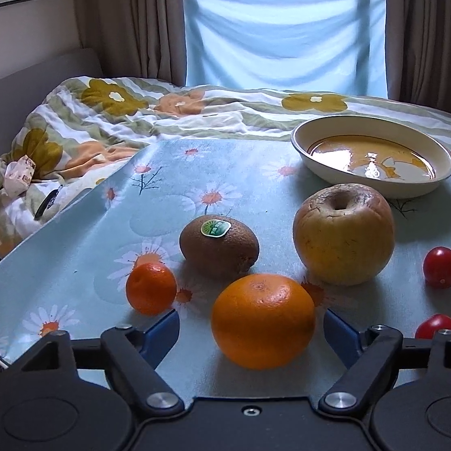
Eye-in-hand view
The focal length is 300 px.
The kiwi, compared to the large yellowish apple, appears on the left side in the image.
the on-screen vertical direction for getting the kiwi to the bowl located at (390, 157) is up
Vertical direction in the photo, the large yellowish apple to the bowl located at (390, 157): up.
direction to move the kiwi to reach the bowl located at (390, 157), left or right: right
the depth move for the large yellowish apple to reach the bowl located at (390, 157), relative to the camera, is farther
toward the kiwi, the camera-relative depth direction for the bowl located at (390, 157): closer
